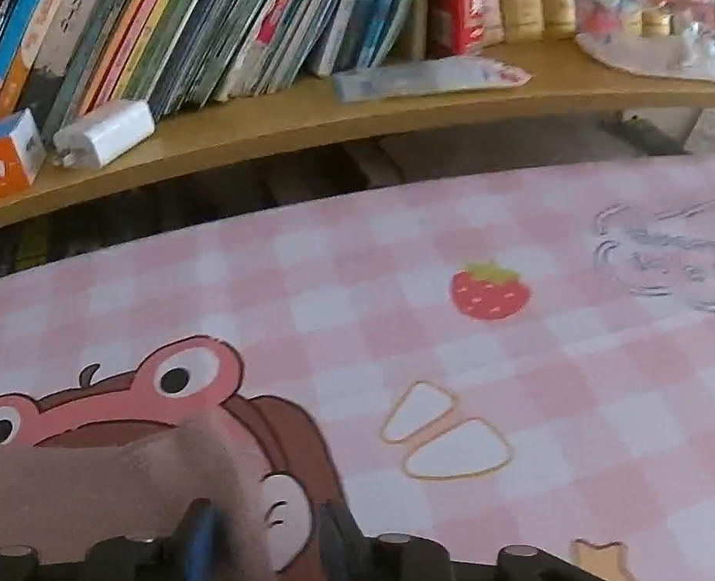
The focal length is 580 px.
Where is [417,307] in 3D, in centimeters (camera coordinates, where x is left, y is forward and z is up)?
(-2.7, 25.8, -0.7)

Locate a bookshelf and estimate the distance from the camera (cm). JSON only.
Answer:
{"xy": [284, 123], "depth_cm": 34.9}

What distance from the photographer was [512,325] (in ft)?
0.805

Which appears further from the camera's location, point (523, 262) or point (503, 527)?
point (523, 262)

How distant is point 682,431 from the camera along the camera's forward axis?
19.4cm

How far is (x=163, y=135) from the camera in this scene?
354 mm

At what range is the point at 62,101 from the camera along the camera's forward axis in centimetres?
35.7

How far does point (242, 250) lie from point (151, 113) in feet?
0.452

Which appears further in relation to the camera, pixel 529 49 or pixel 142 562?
pixel 529 49

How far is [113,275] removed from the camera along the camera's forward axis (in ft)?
0.992

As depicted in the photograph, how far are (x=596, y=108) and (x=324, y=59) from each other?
0.632ft

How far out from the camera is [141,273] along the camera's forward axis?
11.79 inches

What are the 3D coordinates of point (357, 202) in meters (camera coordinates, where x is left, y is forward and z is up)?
(-0.001, 0.335, 0.051)

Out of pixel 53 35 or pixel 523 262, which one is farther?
pixel 53 35

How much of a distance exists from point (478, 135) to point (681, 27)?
0.207 metres

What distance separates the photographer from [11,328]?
0.276 meters

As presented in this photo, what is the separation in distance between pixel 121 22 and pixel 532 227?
11.13 inches

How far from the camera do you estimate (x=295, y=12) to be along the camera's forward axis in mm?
361
